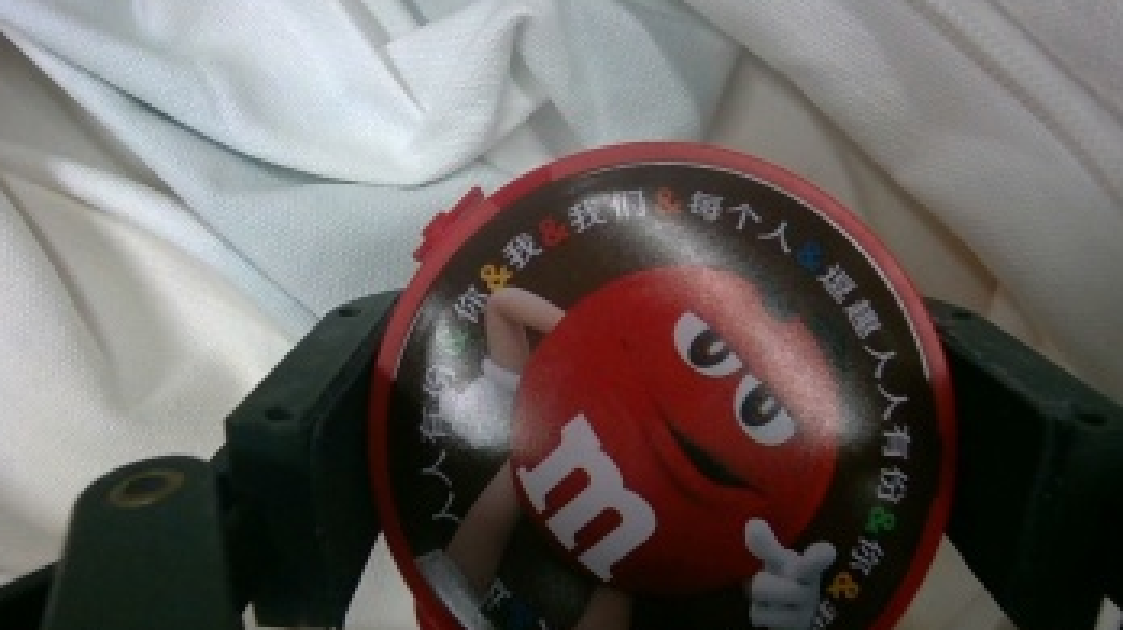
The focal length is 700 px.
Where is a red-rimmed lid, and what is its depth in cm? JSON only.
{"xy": [663, 437], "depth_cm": 6.5}
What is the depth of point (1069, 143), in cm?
9.0
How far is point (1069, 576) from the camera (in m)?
0.065
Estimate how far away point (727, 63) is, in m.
0.140
